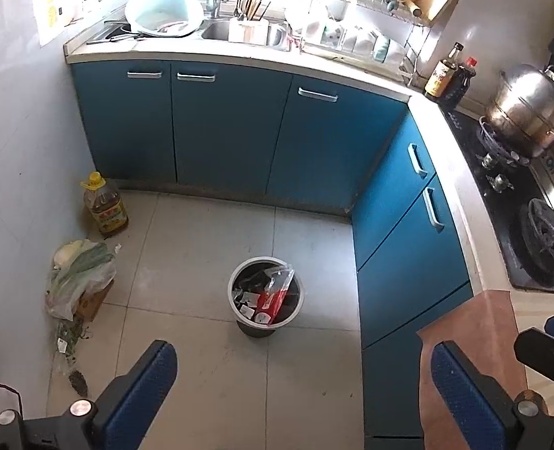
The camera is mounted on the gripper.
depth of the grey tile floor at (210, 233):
1.358 m
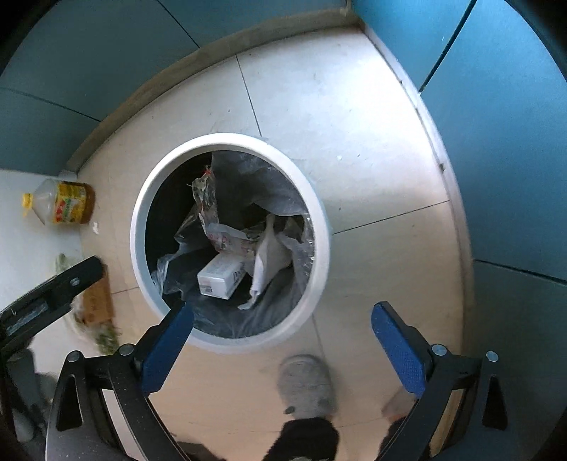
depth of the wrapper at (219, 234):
0.290 m
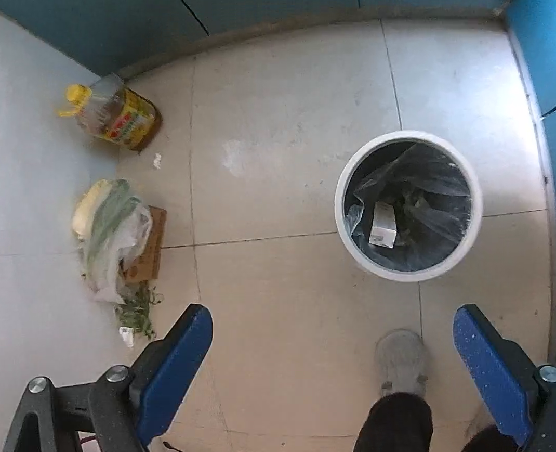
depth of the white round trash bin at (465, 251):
0.443 m
